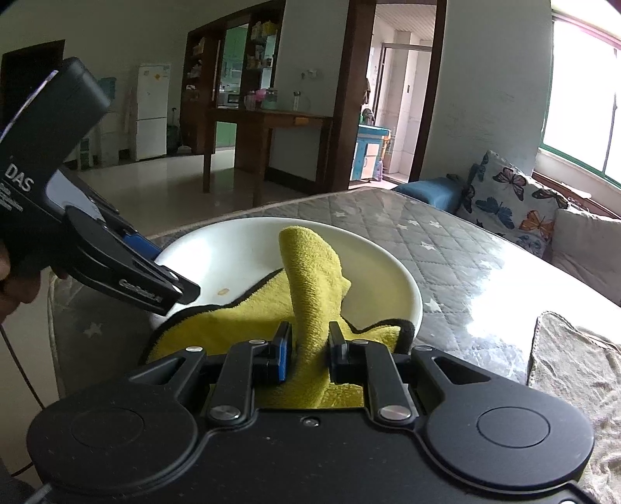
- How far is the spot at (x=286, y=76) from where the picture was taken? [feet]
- About 7.8 ft.
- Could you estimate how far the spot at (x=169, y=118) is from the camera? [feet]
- About 11.9 ft.
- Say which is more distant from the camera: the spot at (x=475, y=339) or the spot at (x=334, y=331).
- The spot at (x=475, y=339).
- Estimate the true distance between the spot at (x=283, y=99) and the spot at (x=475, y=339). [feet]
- About 8.8 ft.
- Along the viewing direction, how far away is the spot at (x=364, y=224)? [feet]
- About 1.5 ft.
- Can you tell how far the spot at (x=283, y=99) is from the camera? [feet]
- About 7.9 ft.
